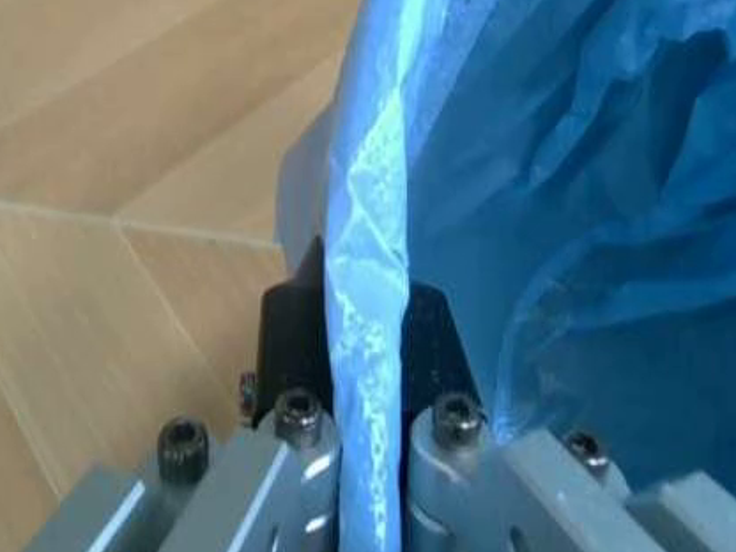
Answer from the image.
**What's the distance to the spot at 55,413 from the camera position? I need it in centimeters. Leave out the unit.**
43.3

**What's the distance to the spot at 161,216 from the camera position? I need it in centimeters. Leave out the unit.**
53.1

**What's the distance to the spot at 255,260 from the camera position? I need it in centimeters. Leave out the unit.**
53.8

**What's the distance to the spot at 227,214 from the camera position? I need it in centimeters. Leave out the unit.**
54.9

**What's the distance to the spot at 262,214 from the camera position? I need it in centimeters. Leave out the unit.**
56.0

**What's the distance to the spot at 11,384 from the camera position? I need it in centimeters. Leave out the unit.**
43.2

